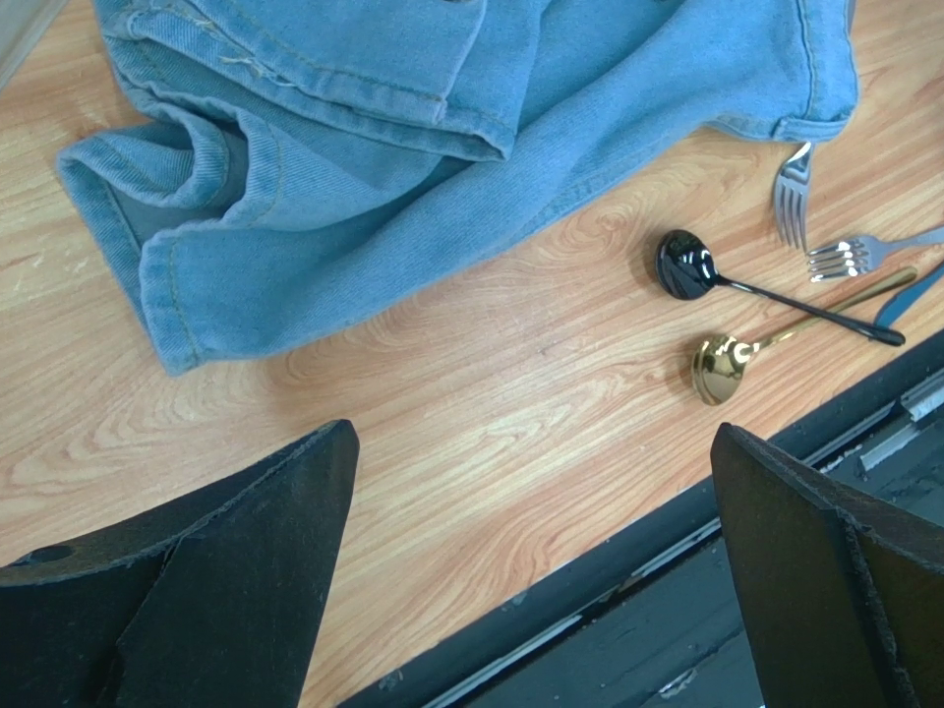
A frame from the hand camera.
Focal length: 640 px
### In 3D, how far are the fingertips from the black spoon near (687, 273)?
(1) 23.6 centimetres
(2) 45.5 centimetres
1

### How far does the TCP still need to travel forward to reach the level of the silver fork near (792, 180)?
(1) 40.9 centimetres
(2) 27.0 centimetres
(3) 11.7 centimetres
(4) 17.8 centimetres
2

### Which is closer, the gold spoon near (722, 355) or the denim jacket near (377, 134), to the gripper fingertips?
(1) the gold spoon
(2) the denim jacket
2

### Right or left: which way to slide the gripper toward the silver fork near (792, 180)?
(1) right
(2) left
1

